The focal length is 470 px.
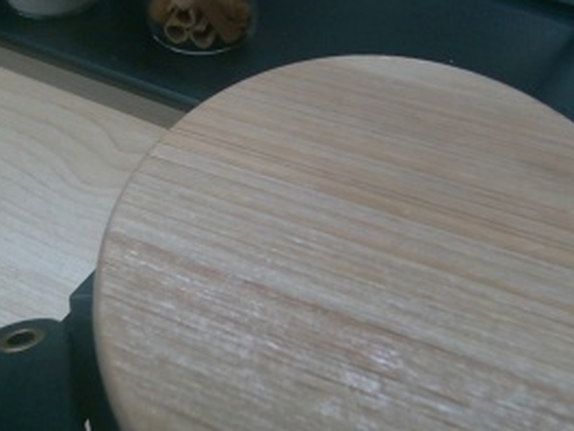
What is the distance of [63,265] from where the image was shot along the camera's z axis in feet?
0.664

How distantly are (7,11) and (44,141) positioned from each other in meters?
0.097

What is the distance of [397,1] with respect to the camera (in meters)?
0.297

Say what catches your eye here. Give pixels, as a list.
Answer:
- lid [399, 271]

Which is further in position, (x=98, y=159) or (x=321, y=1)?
(x=321, y=1)

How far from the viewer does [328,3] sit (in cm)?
29.4

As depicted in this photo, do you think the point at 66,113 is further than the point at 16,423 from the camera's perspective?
Yes

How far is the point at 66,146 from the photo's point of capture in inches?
9.34

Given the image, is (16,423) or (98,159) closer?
(16,423)

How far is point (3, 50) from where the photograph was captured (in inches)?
10.83

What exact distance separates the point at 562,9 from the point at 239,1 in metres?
0.214

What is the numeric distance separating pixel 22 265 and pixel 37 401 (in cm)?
15.9

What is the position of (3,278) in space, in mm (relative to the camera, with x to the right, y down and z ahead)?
(-116, 26, 199)

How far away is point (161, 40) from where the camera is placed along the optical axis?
0.857ft

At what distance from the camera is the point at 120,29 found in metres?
0.270

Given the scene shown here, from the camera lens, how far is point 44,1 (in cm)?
26.4

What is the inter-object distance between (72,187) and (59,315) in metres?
0.063

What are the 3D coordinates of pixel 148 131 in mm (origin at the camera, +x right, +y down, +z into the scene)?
(-71, -43, 244)
